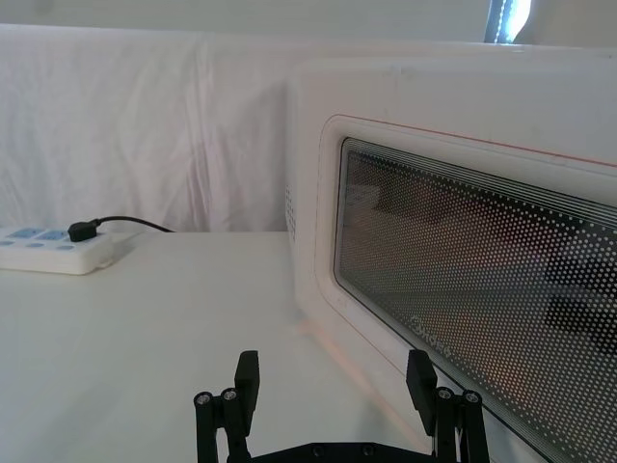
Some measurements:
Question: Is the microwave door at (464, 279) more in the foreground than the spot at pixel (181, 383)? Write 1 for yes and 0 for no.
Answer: 1

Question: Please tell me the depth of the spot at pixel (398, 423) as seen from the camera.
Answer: 27.9 centimeters

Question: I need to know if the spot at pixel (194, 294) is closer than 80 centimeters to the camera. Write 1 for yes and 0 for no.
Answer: 1

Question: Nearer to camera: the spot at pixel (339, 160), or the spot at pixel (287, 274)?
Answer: the spot at pixel (339, 160)

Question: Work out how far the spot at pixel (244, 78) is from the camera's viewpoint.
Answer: 61.1 centimeters

